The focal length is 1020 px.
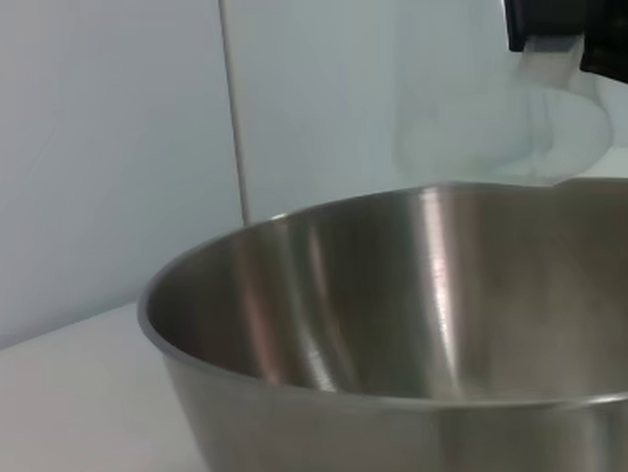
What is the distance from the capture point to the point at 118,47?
61.1 centimetres

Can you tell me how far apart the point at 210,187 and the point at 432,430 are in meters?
0.479

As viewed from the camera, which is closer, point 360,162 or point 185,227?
point 185,227

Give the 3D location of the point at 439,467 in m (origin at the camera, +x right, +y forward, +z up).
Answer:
(0.027, 0.219, -0.049)

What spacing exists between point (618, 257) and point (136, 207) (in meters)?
0.335

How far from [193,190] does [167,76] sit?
0.077 metres

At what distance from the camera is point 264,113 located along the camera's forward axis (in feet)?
2.328

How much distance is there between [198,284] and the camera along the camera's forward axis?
1.136 feet

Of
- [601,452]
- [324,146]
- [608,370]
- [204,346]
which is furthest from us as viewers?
[324,146]

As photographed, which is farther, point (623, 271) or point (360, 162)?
point (360, 162)

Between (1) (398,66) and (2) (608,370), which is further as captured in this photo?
(1) (398,66)

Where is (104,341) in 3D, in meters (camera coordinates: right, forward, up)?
(-0.112, 0.555, -0.057)

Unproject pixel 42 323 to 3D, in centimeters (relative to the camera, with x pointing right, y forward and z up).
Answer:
(-15.6, 59.5, -5.0)

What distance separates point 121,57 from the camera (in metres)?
0.614

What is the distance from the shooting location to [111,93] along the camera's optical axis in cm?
61.1

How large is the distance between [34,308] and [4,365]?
0.057 m

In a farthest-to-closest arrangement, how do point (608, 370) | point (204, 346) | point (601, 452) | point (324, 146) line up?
point (324, 146)
point (608, 370)
point (204, 346)
point (601, 452)

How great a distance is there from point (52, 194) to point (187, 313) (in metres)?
0.285

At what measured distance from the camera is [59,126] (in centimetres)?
58.7

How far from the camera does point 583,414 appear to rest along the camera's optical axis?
0.209 meters

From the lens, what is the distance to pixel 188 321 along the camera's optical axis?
1.082 feet

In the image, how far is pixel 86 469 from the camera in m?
0.407

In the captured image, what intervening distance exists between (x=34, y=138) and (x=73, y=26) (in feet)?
0.227
